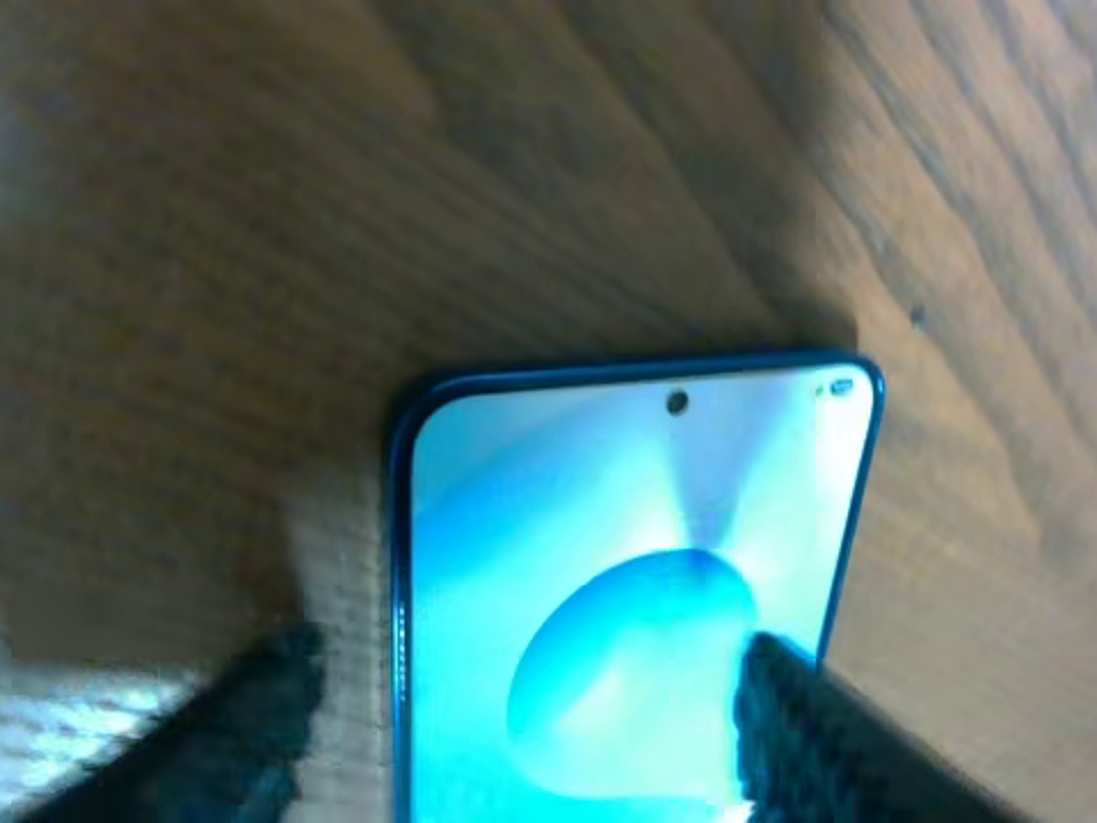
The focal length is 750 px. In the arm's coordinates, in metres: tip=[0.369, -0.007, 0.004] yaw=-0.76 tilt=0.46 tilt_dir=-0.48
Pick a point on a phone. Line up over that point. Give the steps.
Phone: pixel (627, 494)
Spot straight below the gripper: (495, 637)
Offset right in the picture ≈ 0.019 m
Offset up in the picture ≈ 0.018 m
Picture right, in the arm's axes = (cos(yaw), sin(yaw)) = (cos(-0.76), sin(-0.76)) = (0.725, -0.689)
Picture up, in the arm's axes = (-sin(yaw), cos(yaw)) = (0.689, 0.725)
Move = offset right * picture right + offset up * picture up = 0.019 * (0.725, -0.689) + 0.018 * (0.689, 0.725) = (0.026, 0.000) m
New position = tip + move = (0.369, -0.007) + (0.026, 0.000) = (0.395, -0.007) m
Distance to move = sqrt(0.026^2 + 0.000^2) = 0.026 m
Lined up to begin with (within 0.02 m)? 0.026 >= 0.02, so no
